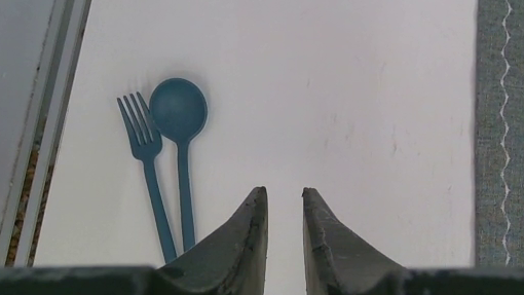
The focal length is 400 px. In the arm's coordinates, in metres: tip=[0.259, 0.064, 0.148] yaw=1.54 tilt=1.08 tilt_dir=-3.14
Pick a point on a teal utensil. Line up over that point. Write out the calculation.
Teal utensil: at (178, 104)
Where the gripper would land: (299, 213)
Offset right in the image ~ -0.083 m
Offset up in the image ~ 0.076 m
Image right, in the arm's axes = (cos(yaw), sin(yaw)) = (cos(1.54), sin(1.54)) = (0.031, 1.000)
Image up, in the arm's axes = (-sin(yaw), cos(yaw)) = (-1.000, 0.031)
Move = offset right * image right + offset up * image up = -0.083 * (0.031, 1.000) + 0.076 * (-1.000, 0.031) = (-0.079, -0.081) m
New position = tip + move = (0.259, 0.064) + (-0.079, -0.081) = (0.180, -0.017) m
Distance to move = sqrt((-0.079)**2 + (-0.081)**2) = 0.113 m
Lined up to begin with (within 0.02 m)? 0.113 >= 0.02, so no
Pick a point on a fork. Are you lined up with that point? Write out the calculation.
Fork: at (144, 135)
Where the gripper would land: (299, 213)
Offset right in the image ~ -0.113 m
Offset up in the image ~ 0.058 m
Image right, in the arm's axes = (cos(yaw), sin(yaw)) = (cos(1.54), sin(1.54)) = (0.031, 1.000)
Image up, in the arm's axes = (-sin(yaw), cos(yaw)) = (-1.000, 0.031)
Move = offset right * image right + offset up * image up = -0.113 * (0.031, 1.000) + 0.058 * (-1.000, 0.031) = (-0.062, -0.111) m
New position = tip + move = (0.259, 0.064) + (-0.062, -0.111) = (0.197, -0.047) m
Distance to move = sqrt((-0.062)**2 + (-0.111)**2) = 0.127 m
Lined up (within 0.02 m)? 0.127 >= 0.02, so no
